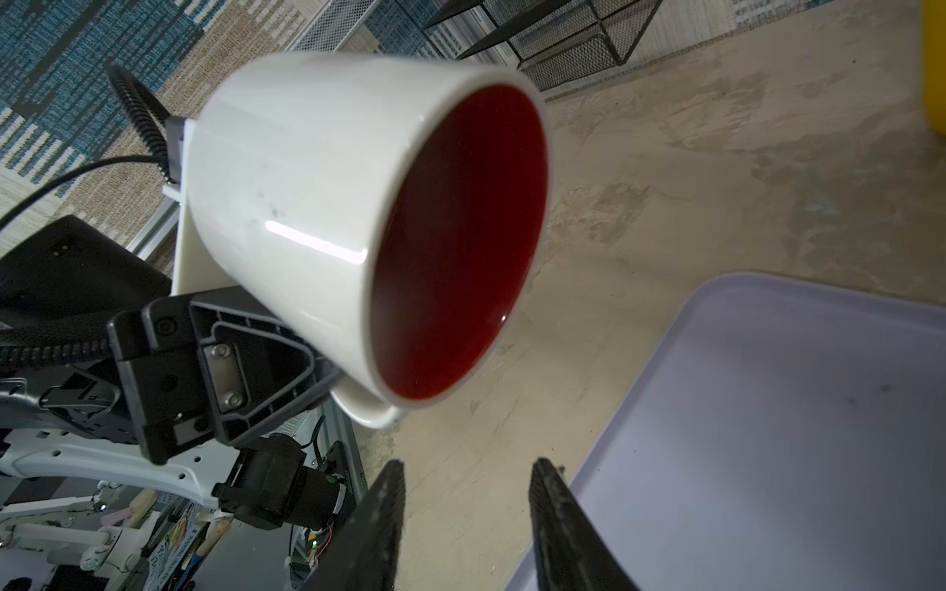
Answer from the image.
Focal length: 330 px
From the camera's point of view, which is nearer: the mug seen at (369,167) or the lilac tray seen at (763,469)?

the mug

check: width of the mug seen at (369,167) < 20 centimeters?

yep

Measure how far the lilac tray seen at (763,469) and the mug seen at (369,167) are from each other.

approx. 26.0 centimeters

